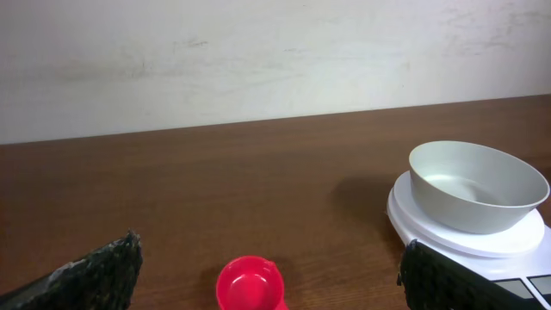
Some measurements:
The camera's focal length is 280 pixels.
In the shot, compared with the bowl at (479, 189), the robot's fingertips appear lower.
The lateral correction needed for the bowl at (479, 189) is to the right.
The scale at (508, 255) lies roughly 0.278 metres from the fingertips.
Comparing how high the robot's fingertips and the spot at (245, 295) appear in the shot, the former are higher.
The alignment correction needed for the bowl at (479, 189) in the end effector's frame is 0.235 metres to the right and 0.104 metres down.
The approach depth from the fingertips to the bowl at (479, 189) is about 0.201 metres.
